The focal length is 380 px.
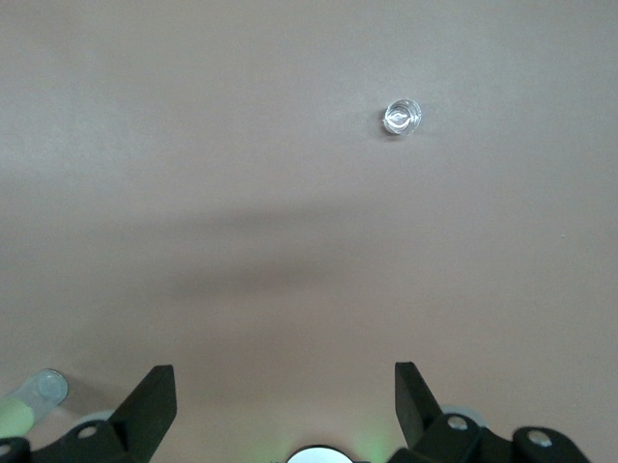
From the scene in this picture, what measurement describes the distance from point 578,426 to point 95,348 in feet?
2.891

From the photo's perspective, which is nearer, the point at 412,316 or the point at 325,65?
the point at 325,65

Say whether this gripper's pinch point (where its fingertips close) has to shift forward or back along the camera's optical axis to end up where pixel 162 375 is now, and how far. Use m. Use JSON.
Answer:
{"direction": "back", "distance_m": 0.022}

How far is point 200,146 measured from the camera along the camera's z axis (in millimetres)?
596

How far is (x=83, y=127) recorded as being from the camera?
0.605 metres

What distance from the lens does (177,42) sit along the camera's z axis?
0.564 meters

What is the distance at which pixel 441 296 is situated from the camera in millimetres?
617

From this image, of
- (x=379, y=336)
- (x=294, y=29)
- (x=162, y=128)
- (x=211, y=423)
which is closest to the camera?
(x=294, y=29)

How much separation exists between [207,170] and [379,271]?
12.81 inches

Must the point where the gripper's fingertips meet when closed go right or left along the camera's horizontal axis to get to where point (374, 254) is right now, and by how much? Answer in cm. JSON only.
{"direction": "right", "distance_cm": 11.4}

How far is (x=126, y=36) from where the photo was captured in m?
0.568

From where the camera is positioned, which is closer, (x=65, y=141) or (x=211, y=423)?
(x=65, y=141)

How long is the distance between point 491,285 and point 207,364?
1.683 feet

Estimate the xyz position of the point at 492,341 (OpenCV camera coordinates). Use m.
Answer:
(0.307, 0.184, 0.626)

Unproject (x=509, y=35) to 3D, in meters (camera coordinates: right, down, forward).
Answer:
(0.282, -0.282, 0.527)

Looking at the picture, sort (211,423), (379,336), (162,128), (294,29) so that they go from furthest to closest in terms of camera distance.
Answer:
(211,423), (379,336), (162,128), (294,29)

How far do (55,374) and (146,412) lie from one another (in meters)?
0.750

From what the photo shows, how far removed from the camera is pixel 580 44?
1.713 ft

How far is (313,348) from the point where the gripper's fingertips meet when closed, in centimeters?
51.3

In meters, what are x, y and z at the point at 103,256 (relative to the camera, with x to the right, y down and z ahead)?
(-0.363, 0.040, 0.651)

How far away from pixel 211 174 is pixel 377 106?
0.280 meters

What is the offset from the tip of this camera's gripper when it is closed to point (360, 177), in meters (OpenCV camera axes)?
(0.088, -0.146, 0.423)

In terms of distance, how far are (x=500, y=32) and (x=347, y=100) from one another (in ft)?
0.771

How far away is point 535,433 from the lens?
0.098 metres

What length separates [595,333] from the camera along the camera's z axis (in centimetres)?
60.9

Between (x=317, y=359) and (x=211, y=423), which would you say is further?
(x=211, y=423)

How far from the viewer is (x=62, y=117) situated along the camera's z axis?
1.980 ft
